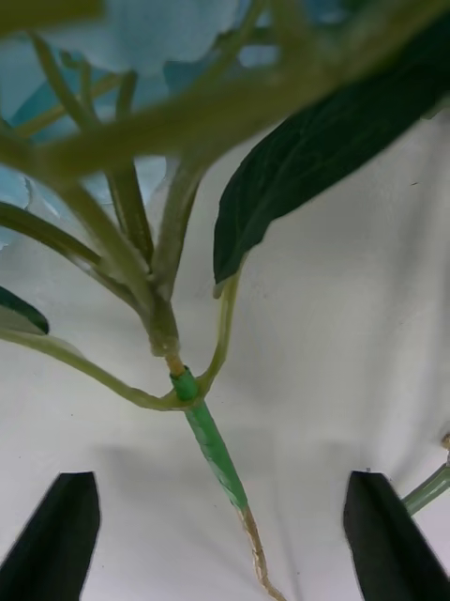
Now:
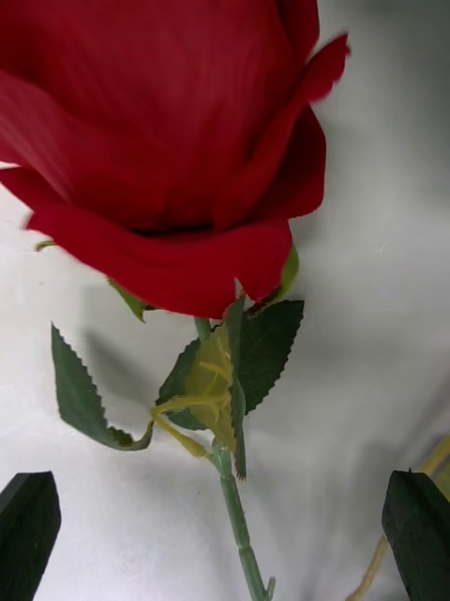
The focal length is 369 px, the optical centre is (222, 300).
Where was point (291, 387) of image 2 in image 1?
out of view
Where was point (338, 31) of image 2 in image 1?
out of view
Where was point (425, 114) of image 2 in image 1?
out of view
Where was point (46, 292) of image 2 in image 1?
out of view
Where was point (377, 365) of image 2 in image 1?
out of view
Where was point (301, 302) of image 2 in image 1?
out of view
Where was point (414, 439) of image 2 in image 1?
out of view
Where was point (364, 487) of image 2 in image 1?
out of view
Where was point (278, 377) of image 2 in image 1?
out of view
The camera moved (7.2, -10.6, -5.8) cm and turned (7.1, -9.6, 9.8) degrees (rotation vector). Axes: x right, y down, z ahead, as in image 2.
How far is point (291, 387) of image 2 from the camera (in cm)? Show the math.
Match in image 1: out of view, so can't triangulate
Depth by eye ~ 13.4 cm
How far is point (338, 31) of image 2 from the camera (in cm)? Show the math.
Match in image 1: out of view, so can't triangulate
Depth by eye ~ 10.3 cm
